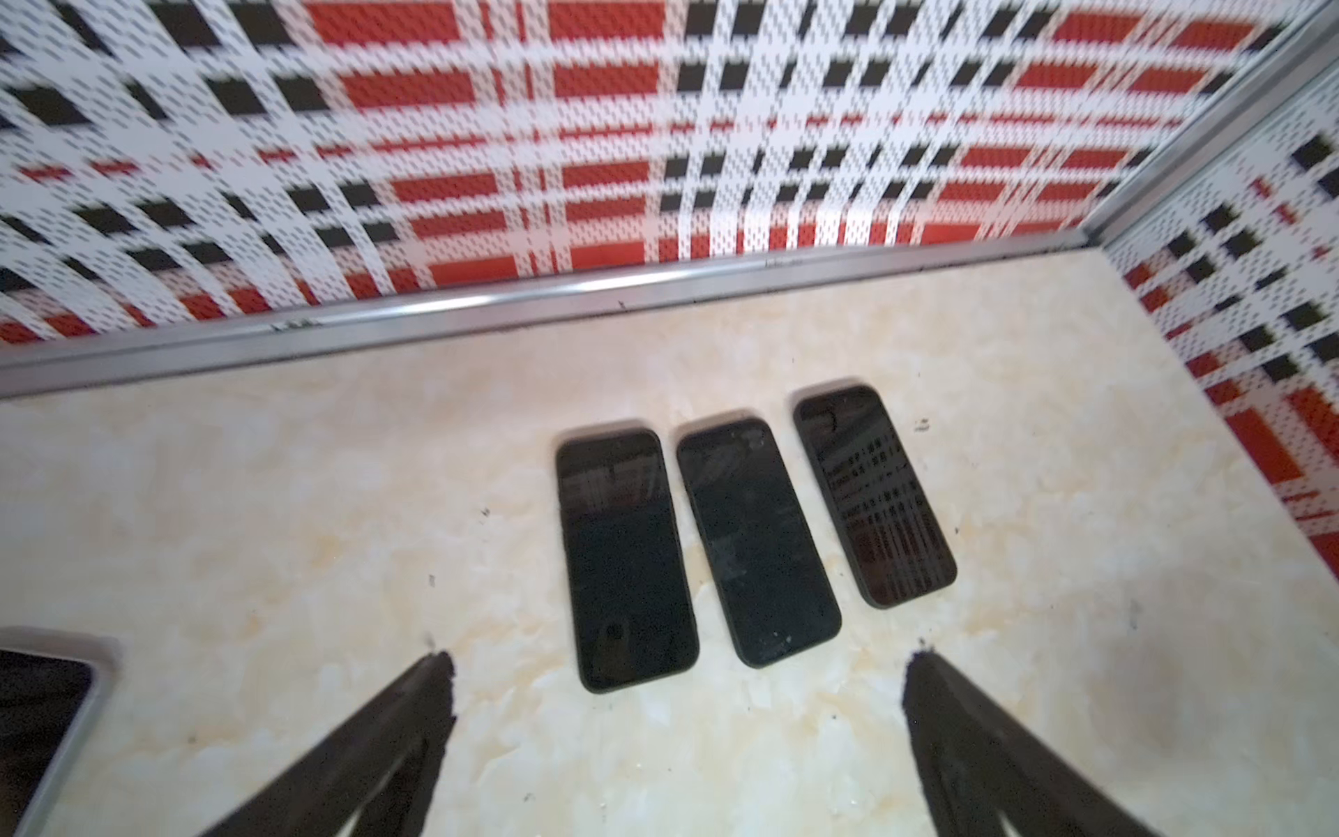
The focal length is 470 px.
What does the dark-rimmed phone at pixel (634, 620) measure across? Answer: 7.2 cm
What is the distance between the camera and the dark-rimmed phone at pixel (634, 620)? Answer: 28.9 cm
